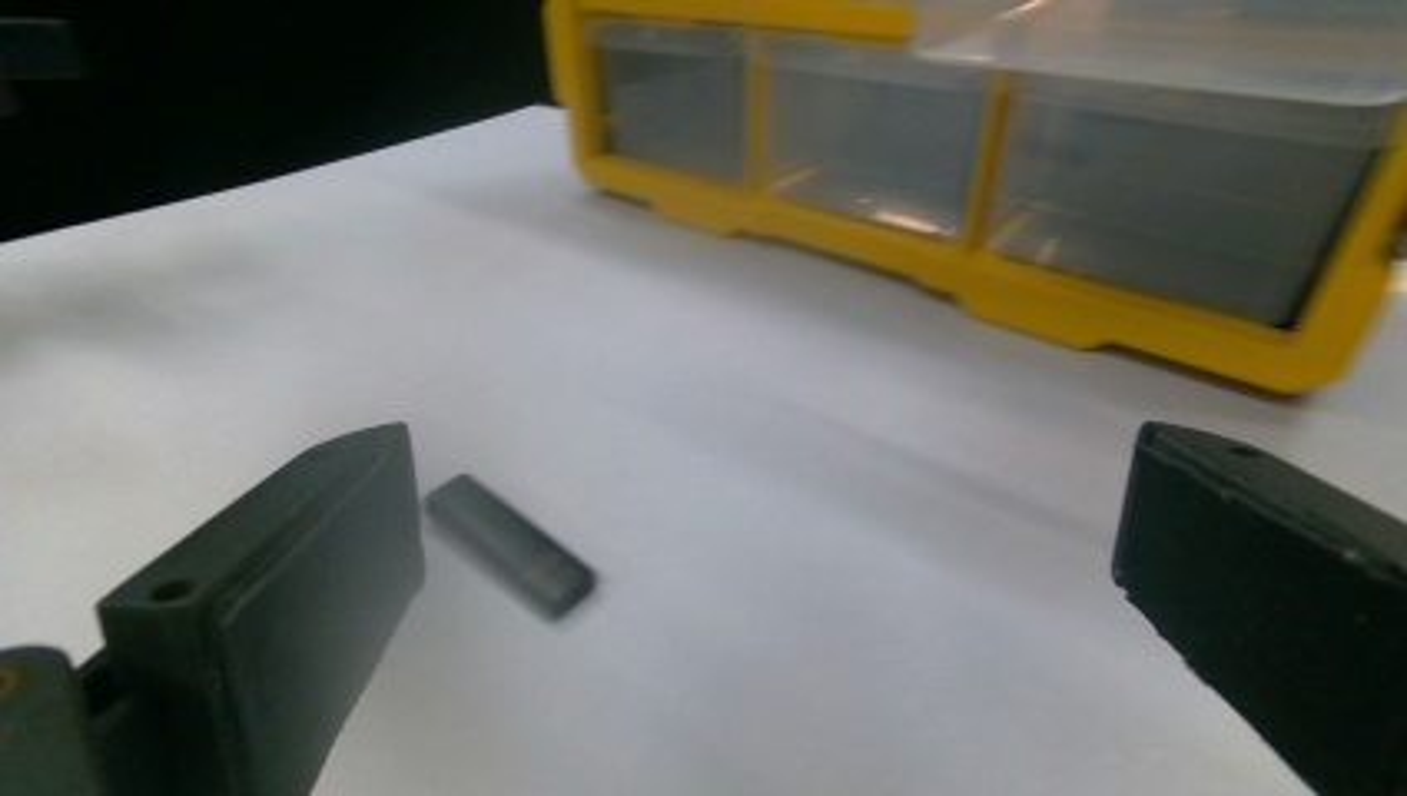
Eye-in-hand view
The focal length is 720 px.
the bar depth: 0.21 m.
